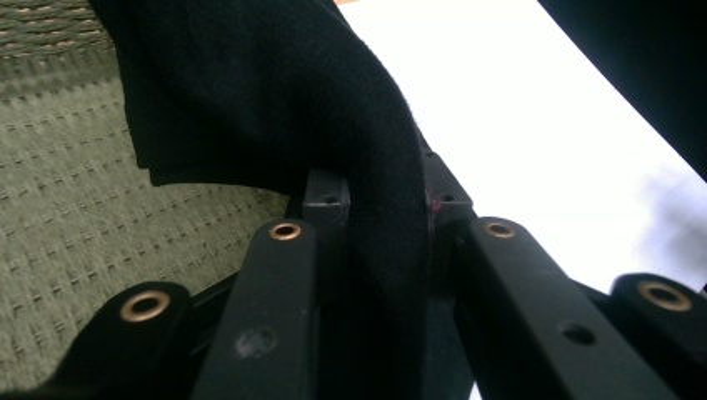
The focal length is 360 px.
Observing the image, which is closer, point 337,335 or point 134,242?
point 337,335

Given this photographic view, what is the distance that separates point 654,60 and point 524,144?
29.2 centimetres

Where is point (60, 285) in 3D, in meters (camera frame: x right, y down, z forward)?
(-0.190, 0.055, 0.232)

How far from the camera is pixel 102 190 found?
263 mm

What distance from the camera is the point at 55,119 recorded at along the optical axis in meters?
0.274

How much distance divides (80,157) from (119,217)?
5.7 centimetres

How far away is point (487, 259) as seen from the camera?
2.73 inches

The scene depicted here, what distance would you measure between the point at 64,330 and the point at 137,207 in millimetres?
89

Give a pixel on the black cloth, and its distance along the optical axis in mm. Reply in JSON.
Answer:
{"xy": [275, 90], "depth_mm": 98}

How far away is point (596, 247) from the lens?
15.14 inches

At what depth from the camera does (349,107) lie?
9.0 centimetres

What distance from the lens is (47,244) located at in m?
0.240

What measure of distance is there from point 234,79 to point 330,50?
0.028 meters

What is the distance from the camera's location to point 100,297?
236 mm

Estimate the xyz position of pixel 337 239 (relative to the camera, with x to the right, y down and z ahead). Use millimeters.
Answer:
(-4, 9, 86)

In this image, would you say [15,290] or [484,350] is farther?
[15,290]

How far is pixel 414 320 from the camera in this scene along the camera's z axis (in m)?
0.085
